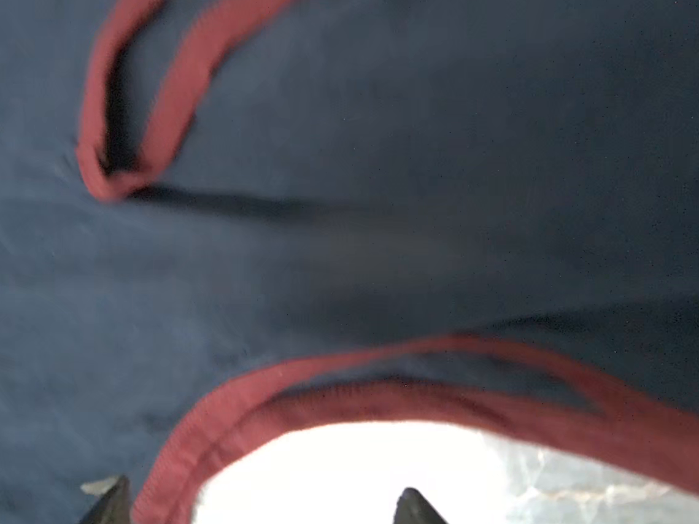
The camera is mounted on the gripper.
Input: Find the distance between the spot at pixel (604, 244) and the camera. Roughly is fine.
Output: Along the camera's viewing axis, the spot at pixel (604, 244) is 6 inches out.
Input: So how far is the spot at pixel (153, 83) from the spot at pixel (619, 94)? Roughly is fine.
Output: The distance from the spot at pixel (153, 83) to the spot at pixel (619, 94) is 7 inches.
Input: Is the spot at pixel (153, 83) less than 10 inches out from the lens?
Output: yep
